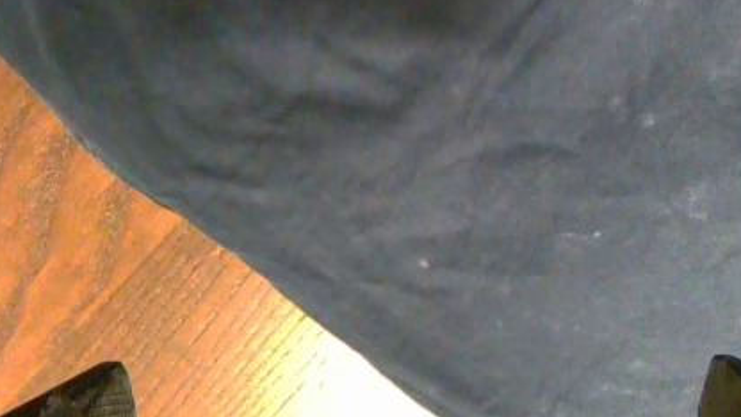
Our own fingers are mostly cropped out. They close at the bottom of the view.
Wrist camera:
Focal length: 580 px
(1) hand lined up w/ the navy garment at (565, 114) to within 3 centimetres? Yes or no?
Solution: no
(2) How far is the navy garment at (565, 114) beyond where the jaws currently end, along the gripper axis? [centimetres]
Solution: It's 10.3 centimetres.
